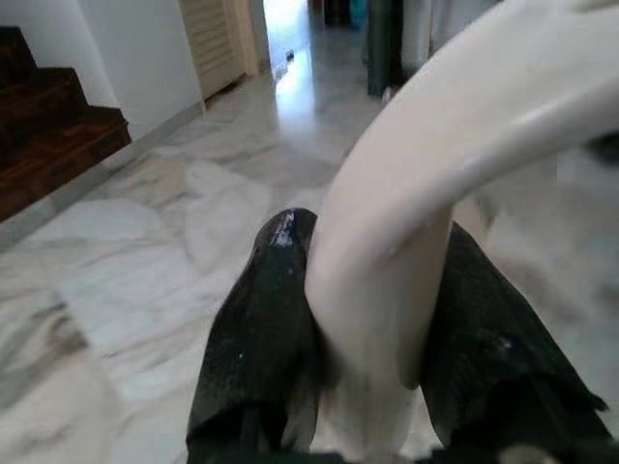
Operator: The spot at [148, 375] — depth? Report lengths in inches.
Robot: 36.9 inches
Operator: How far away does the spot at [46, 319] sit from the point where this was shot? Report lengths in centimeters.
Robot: 109.1 centimeters
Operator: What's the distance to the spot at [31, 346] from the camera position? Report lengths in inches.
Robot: 40.2 inches
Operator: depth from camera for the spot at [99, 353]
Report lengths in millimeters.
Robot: 991 millimeters
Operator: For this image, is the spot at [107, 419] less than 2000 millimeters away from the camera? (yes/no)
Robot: Yes
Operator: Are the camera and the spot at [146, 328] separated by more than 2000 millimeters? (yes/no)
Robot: No
